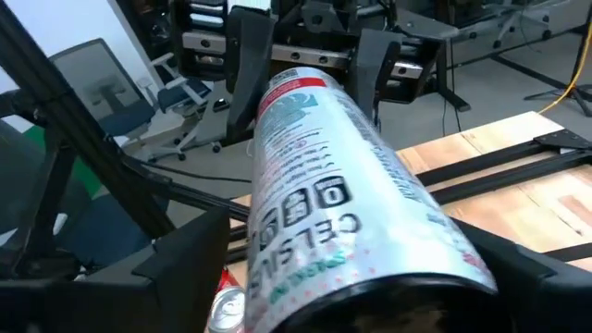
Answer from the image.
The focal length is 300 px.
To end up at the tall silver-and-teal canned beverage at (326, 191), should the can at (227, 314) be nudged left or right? right
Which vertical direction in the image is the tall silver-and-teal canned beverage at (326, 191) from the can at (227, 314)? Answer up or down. up
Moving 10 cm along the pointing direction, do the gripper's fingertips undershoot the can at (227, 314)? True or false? true
